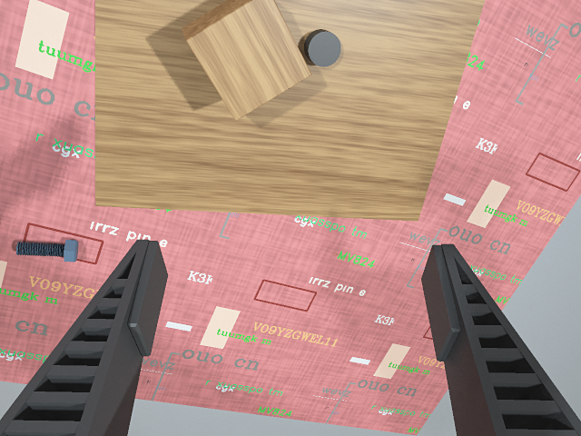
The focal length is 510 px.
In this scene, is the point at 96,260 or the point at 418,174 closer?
the point at 96,260

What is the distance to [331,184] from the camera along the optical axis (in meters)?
0.40

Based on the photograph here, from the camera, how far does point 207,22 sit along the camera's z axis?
29.0 cm

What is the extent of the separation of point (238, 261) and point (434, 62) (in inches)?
8.43

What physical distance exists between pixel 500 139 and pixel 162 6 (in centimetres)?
28.0

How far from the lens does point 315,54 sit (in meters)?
0.34

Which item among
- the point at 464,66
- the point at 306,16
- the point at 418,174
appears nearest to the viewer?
the point at 306,16

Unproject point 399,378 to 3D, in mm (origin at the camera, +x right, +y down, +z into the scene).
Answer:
(113, 165, 521)

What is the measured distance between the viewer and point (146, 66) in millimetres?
328

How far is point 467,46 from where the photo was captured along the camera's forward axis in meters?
0.37

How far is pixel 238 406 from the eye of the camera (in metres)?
0.49

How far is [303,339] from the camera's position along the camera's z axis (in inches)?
18.39

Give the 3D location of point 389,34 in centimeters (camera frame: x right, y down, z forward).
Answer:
(7.0, -12.9, 35.5)

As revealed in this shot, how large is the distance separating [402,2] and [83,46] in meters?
0.21

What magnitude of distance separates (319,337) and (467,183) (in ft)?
0.63

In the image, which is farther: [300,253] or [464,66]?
[300,253]

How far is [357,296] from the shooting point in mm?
458
